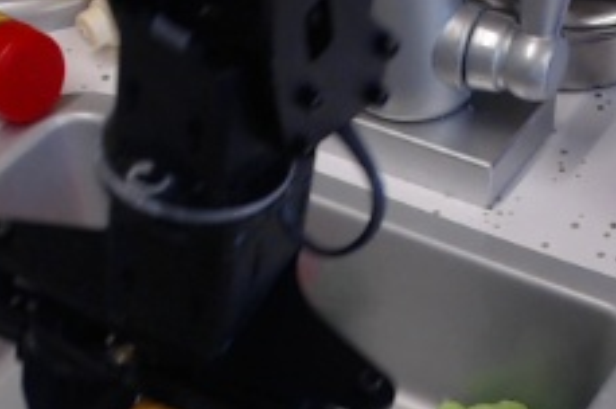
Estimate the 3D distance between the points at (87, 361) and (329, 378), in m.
0.06
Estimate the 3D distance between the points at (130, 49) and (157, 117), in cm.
1.4
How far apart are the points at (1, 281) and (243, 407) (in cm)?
6.3
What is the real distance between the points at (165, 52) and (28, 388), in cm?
10.7
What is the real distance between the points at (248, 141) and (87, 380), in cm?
8.9
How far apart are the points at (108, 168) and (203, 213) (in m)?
0.02
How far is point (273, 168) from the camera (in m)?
0.33
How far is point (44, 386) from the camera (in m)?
0.37
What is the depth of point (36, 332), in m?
0.37
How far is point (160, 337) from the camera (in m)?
0.35
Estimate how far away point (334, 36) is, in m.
0.30
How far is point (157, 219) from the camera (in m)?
0.31
